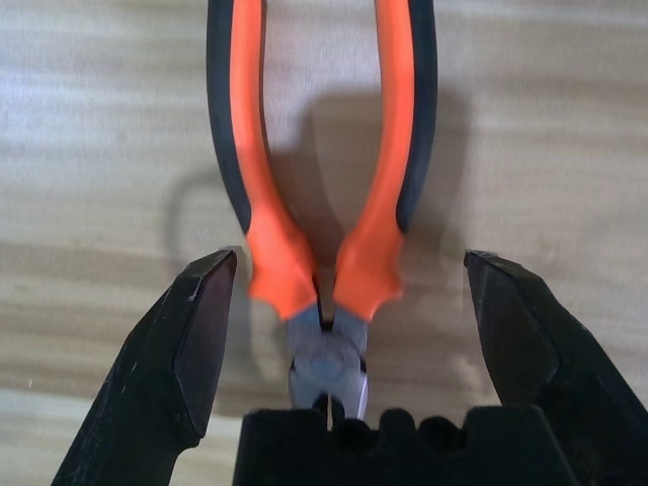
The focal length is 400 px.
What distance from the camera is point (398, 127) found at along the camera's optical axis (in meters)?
0.108

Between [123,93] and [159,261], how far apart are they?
0.054m

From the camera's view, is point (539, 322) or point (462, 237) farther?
point (462, 237)

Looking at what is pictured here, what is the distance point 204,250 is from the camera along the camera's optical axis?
131mm

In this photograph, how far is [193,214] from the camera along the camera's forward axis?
128 mm

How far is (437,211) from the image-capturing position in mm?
126

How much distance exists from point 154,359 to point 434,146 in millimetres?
96

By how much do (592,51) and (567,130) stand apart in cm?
2.2

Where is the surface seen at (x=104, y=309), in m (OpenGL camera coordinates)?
(-0.074, -0.023, -0.137)

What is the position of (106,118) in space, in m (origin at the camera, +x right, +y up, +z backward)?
(-0.068, 0.040, -0.127)

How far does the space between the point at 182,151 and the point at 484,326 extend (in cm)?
10.4

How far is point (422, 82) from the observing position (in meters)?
0.106

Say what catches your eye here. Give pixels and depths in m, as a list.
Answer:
- orange-and-black pliers (271, 258): 0.117 m

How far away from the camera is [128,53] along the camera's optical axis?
0.400 ft

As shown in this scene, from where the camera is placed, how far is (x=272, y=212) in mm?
117

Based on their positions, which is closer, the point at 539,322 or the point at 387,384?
the point at 539,322

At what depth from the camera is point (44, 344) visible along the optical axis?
14.3 centimetres
